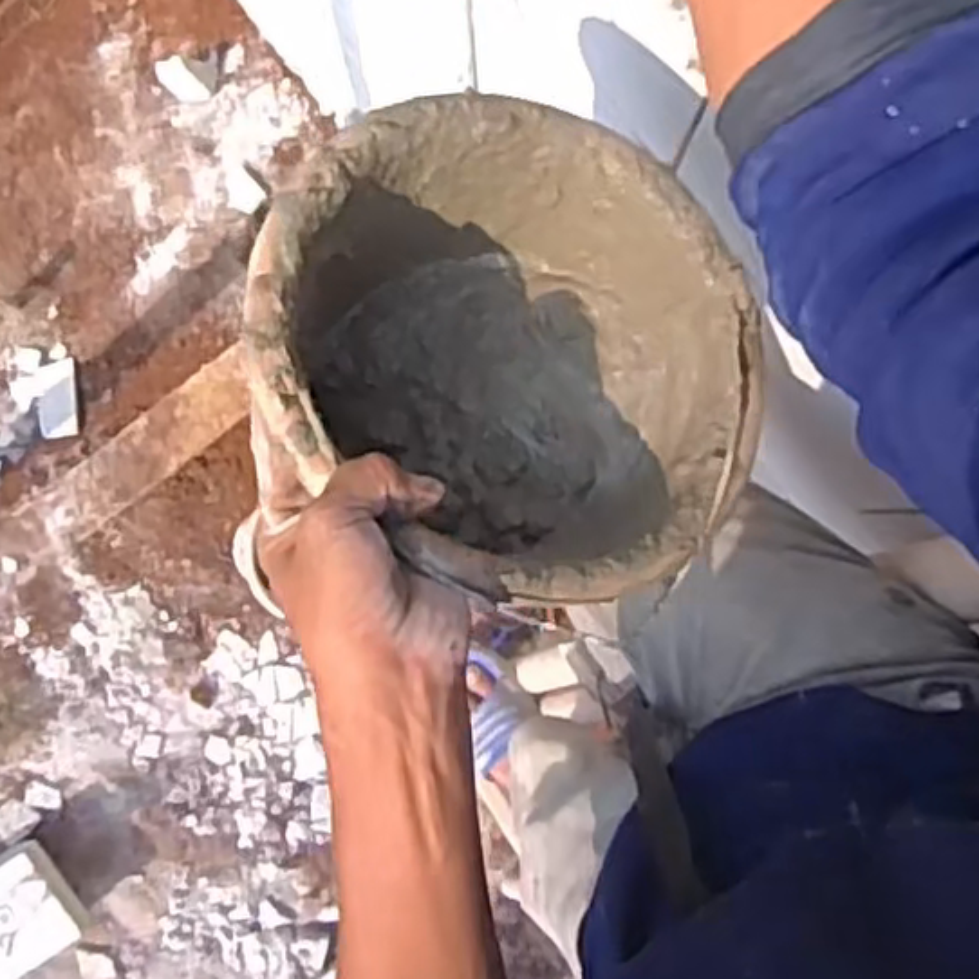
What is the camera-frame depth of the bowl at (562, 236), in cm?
60.0
